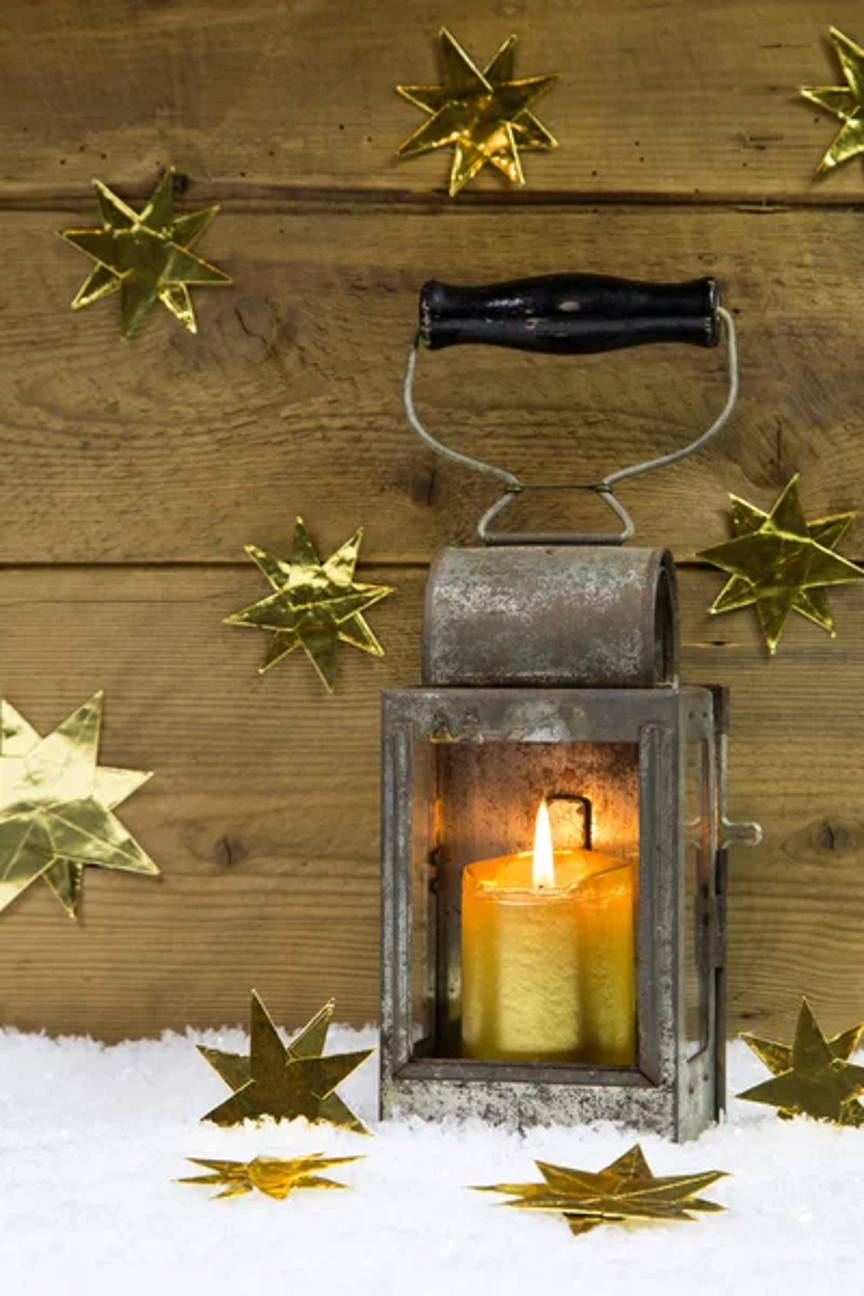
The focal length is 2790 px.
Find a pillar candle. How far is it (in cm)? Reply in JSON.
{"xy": [549, 960], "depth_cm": 94.4}
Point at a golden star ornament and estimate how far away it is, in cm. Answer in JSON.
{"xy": [612, 1193], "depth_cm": 86.0}
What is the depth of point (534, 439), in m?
1.081
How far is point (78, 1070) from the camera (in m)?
1.060
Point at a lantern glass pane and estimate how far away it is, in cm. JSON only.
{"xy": [698, 899], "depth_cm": 96.0}
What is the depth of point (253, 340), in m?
1.093
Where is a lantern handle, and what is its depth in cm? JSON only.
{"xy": [597, 489], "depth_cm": 99.7}
